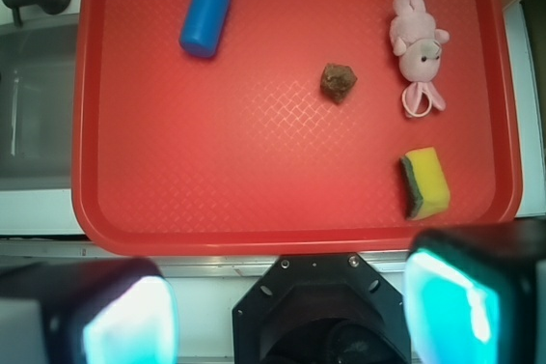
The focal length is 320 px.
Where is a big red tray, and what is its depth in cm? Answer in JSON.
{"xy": [289, 208], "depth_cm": 28.9}
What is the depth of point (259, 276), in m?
0.284
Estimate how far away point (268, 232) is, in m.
0.285
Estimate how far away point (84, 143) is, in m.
0.279
